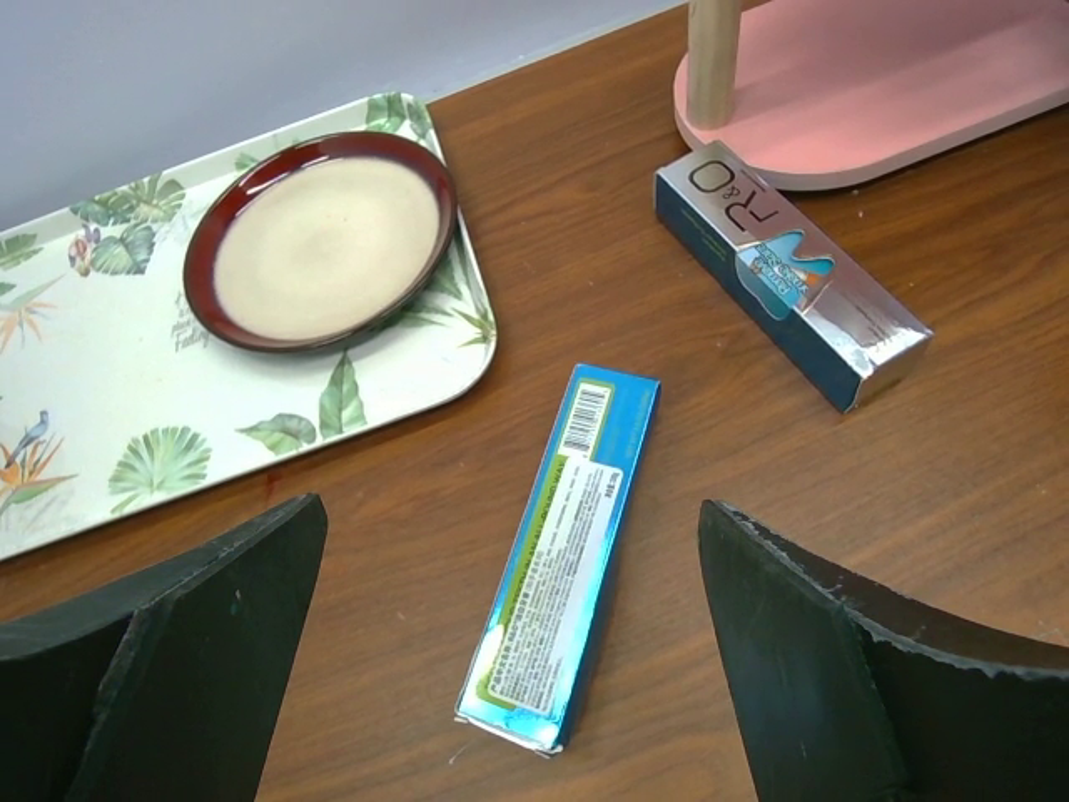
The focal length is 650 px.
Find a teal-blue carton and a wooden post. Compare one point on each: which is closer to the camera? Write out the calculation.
Teal-blue carton: pixel (531, 664), depth ≈ 29.3 cm
Wooden post: pixel (719, 76), depth ≈ 40.8 cm
Depths: 29.3 < 40.8
Closer: teal-blue carton
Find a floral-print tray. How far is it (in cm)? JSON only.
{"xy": [131, 410], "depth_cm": 44.7}
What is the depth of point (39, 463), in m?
0.440
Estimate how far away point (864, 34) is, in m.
0.453
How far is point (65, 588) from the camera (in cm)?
39.9
